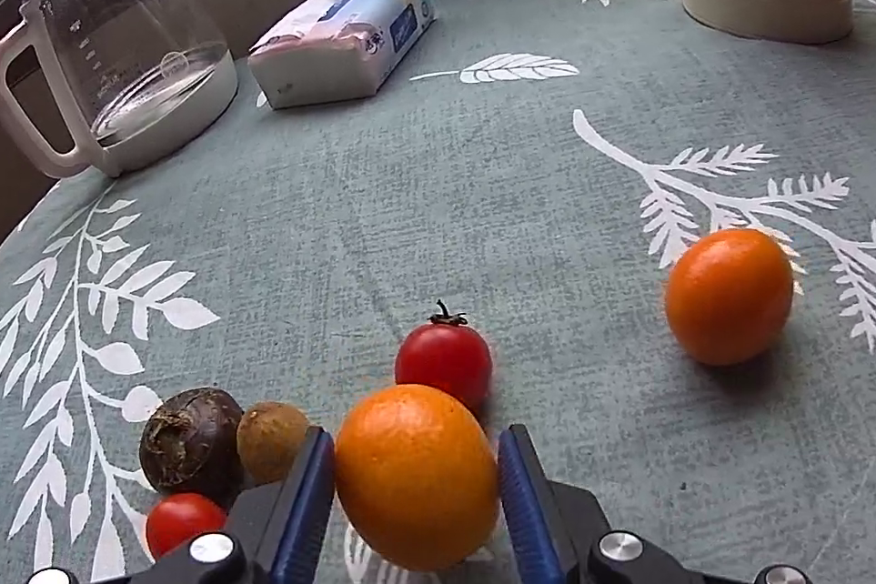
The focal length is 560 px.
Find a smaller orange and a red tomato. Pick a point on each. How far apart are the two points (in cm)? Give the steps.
Smaller orange: pixel (729, 307), depth: about 13.4 cm
Red tomato: pixel (443, 364), depth: about 15.9 cm
Offset across the image: about 7.8 cm
Depth offset = 15.9 - 13.4 = 2.5 cm
Total distance = sqrt(offset across the image^2 + depth offset^2) = sqrt(7.8^2 + 2.5^2) = 8.2 cm
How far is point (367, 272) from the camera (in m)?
0.23
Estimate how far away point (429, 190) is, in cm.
24.9
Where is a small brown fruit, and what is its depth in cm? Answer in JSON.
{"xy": [268, 440], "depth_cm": 15.9}
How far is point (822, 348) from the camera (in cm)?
13.7
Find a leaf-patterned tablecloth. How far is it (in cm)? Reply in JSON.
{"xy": [421, 206], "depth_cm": 24.4}
